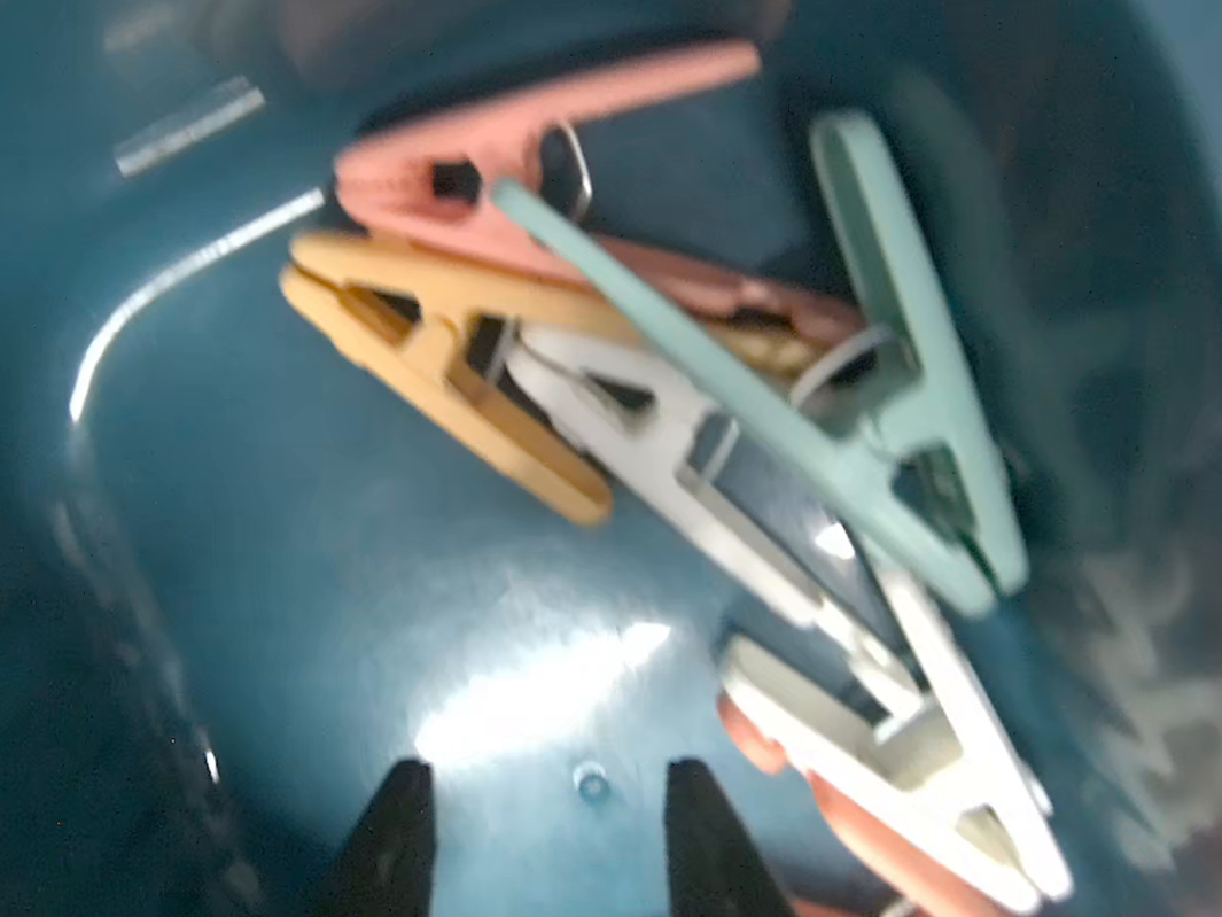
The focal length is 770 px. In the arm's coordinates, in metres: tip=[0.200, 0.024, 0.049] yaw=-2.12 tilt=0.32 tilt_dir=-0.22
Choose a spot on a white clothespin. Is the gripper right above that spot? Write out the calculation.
White clothespin: at (560, 359)
Going straight down, the gripper lands at: (579, 660)
Offset right in the picture: about -0.002 m
Offset up in the picture: about 0.050 m
Picture right, in the arm's axes = (cos(yaw), sin(yaw)) = (cos(-2.12), sin(-2.12)) = (-0.522, -0.853)
Picture up, in the arm's axes = (-sin(yaw), cos(yaw)) = (0.853, -0.522)
Move = offset right * picture right + offset up * picture up = -0.002 * (-0.522, -0.853) + 0.050 * (0.853, -0.522) = (0.044, -0.024) m
Target = tip + move = (0.200, 0.024) + (0.044, -0.024) = (0.244, 0.000) m
Distance to move = sqrt(0.044^2 + (-0.024)^2) = 0.050 m
Lined up (within 0.02 m)? 0.050 >= 0.02, so no
